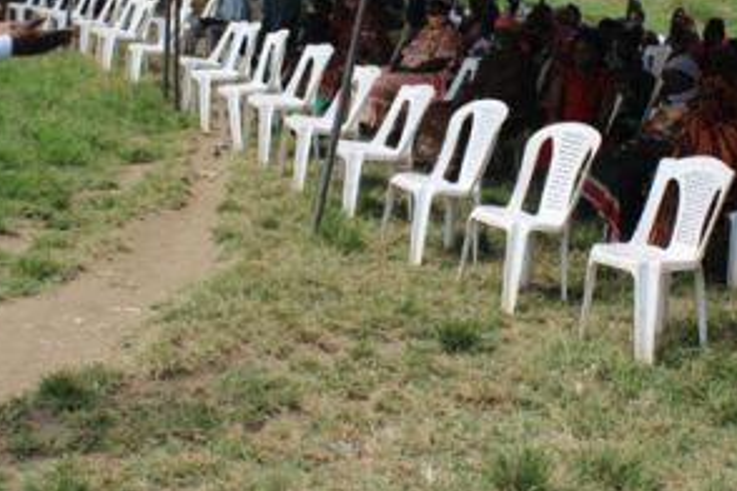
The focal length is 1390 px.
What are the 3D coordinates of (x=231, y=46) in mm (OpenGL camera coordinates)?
(-1306, 1911, -13323)

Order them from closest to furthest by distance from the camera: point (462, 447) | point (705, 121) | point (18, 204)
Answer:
point (462, 447) → point (705, 121) → point (18, 204)

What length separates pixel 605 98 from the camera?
9.55 metres

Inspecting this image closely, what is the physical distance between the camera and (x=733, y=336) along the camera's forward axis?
21.0ft

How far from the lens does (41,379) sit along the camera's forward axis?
5630 mm

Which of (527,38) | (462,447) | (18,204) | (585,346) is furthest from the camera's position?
(527,38)

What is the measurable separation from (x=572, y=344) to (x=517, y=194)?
118 centimetres

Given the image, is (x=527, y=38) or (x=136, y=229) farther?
(x=527, y=38)

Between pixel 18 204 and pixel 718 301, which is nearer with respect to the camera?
pixel 718 301

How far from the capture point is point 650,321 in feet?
19.3

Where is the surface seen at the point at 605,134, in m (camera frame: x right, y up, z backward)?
(1.64, 0.77, -9.52)

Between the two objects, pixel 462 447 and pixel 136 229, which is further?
pixel 136 229

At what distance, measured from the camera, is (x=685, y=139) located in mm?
7426

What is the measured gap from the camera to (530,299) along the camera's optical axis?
6922 mm

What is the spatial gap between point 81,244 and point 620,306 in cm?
313

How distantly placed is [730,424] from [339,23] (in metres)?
8.17

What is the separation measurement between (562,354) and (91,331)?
2.16m

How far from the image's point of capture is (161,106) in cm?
1298

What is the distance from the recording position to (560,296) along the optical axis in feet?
22.9

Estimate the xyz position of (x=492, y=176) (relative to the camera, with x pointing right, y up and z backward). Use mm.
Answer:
(897, 497, -9973)

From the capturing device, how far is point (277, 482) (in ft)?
15.1

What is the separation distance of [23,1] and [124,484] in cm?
1663

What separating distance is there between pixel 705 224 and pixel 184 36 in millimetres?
10445
